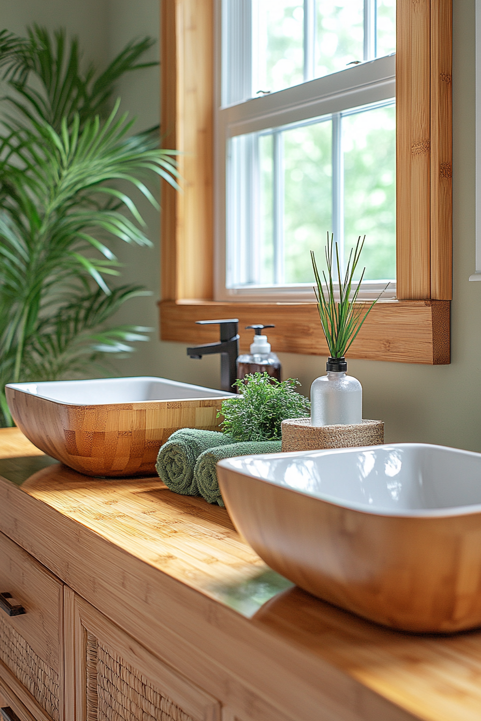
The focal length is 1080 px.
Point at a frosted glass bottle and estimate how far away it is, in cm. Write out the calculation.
Location: (336, 396)
Opposite edges: (334, 425), (338, 358)
Span in pixels = √((338 − 334)² + (425 − 358)²) = 67 px
Actual span ≈ 11.5 cm
Distance = focal length × actual span / span in pixels = 1080 × 11.5 / 67 = 185.4 cm
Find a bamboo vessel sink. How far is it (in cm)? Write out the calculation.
Location: (109, 419)
Opposite edges: (16, 421), (215, 415)
Span in pixels = √((215 − 16)² + (421 − 415)²) = 199 px
Actual span ≈ 38.5 cm
Distance = focal length × actual span / span in pixels = 1080 × 38.5 / 199 = 208.9 cm
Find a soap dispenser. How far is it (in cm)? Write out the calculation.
Location: (259, 356)
Opposite edges: (258, 372), (260, 324)
Span in pixels = √((260 − 258)² + (372 − 324)²) = 48 px
Actual span ≈ 10.1 cm
Distance = focal length × actual span / span in pixels = 1080 × 10.1 / 48 = 227.2 cm
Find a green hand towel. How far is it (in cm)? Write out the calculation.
Location: (222, 453)
Opposite edges: (197, 483), (279, 440)
Span in pixels = √((279 − 197)² + (483 − 440)²) = 93 px
Actual span ≈ 16.3 cm
Distance = focal length × actual span / span in pixels = 1080 × 16.3 / 93 = 189.3 cm
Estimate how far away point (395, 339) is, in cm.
208.7
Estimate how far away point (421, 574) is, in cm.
134.9
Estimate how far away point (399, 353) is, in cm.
208.2
